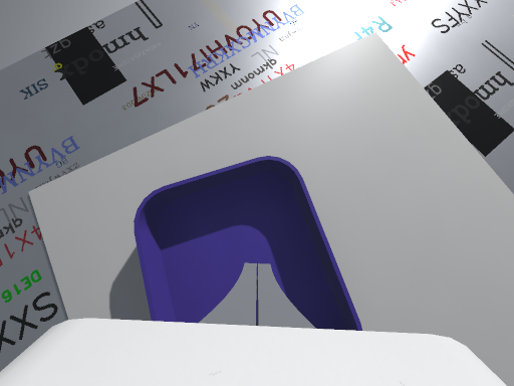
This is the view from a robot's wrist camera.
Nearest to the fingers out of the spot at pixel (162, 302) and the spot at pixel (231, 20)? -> The spot at pixel (162, 302)
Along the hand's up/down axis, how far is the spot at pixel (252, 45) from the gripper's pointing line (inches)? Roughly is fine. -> 7 in up
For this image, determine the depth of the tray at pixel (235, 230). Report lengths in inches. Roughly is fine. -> ~7 in
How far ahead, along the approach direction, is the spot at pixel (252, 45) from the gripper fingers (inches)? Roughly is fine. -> ~7 in
